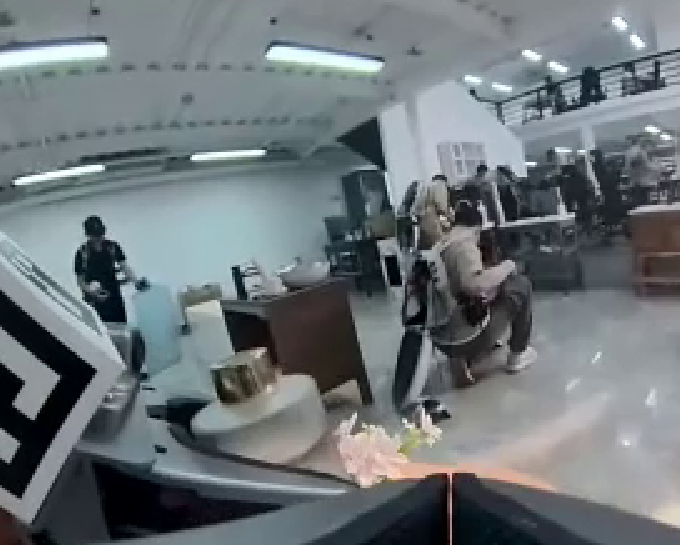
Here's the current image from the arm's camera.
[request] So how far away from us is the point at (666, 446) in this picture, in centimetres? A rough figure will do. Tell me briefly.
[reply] The point at (666, 446) sits 93 centimetres from the camera.
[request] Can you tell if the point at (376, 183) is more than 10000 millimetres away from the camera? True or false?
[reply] false
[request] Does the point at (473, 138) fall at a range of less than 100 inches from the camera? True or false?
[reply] false
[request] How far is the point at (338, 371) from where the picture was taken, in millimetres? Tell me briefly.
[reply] Relative to the camera, the point at (338, 371) sits at a depth of 1941 millimetres.
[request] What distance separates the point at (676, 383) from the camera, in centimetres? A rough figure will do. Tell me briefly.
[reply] Along the camera's viewing axis, the point at (676, 383) is 124 centimetres out.
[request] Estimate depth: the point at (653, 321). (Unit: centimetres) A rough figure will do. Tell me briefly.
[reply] From the lens, the point at (653, 321) is about 192 centimetres away.
